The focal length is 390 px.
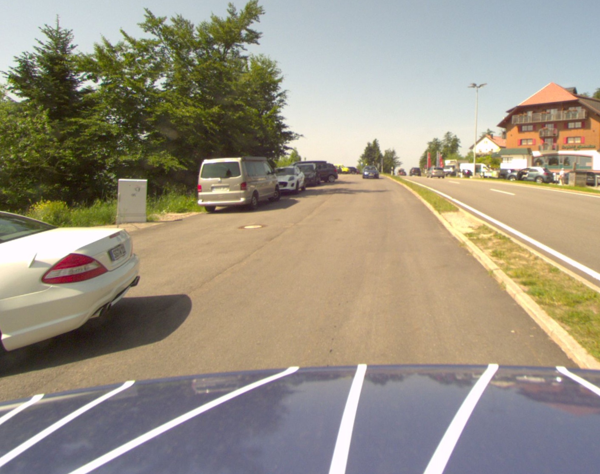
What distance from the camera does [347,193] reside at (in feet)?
67.1

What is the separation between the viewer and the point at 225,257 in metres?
8.02

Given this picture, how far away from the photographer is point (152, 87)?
18.7 m

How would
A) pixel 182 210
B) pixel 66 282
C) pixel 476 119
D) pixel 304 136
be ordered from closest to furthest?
pixel 66 282 → pixel 182 210 → pixel 304 136 → pixel 476 119

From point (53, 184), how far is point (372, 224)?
1482cm

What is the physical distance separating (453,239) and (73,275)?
6.89m

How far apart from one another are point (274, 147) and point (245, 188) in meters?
13.1

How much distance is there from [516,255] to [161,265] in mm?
6403

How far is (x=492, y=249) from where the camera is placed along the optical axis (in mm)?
6929

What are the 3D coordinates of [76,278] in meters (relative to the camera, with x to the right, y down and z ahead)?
(-1.84, 0.31, 3.76)

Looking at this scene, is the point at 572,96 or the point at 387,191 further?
the point at 572,96

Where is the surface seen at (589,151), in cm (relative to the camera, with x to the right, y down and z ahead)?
(5322, -1503, 6203)

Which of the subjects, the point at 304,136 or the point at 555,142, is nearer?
the point at 304,136

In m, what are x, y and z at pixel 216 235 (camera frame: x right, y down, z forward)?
(-2.03, -0.10, 10.58)

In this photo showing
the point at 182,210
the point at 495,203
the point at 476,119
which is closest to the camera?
the point at 495,203

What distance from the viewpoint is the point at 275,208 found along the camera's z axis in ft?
51.5

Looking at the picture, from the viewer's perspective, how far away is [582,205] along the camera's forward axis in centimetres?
1279

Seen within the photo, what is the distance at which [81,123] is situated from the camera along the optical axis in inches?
622

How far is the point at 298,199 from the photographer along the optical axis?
1879 cm

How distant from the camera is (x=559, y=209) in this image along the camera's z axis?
11844 millimetres

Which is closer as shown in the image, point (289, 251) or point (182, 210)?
point (289, 251)

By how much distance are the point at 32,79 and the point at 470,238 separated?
1782 cm

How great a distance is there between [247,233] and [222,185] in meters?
4.07
